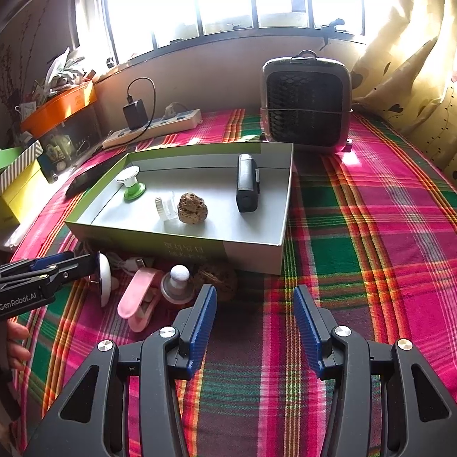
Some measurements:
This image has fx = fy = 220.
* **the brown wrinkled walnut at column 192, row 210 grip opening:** 2.7 centimetres
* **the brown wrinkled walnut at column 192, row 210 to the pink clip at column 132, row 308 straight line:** 9.7 centimetres
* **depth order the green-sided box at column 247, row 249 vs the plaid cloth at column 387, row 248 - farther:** the plaid cloth
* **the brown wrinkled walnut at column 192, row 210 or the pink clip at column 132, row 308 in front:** the pink clip
